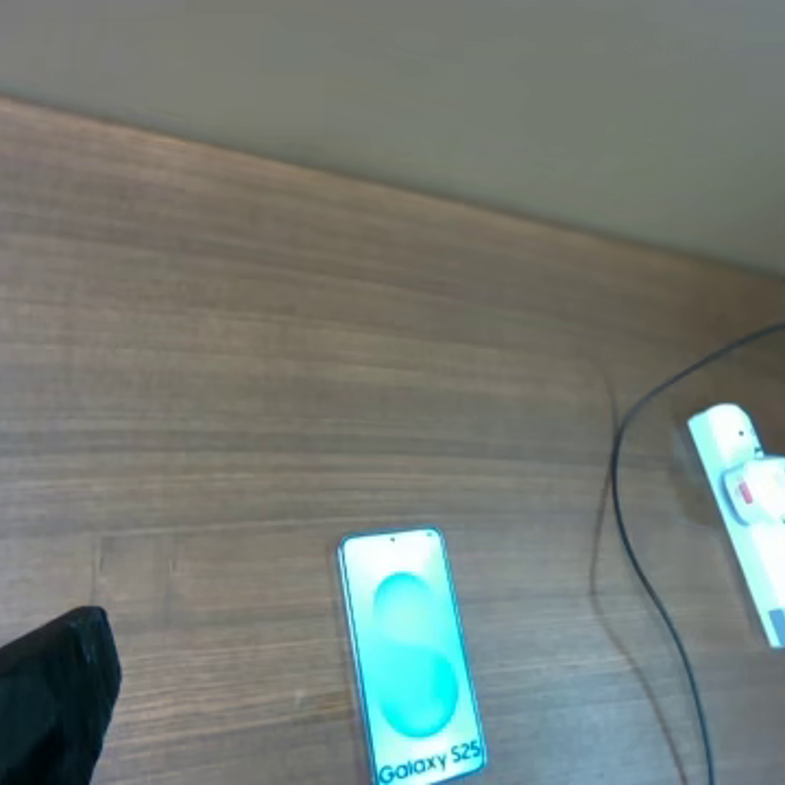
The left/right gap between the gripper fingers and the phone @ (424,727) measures 2.4 centimeters to the left.
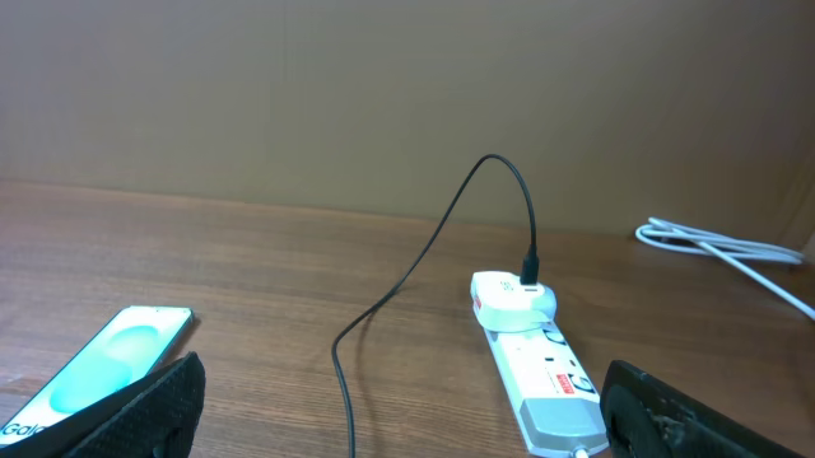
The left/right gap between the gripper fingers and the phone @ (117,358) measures 23.5 centimeters to the left.
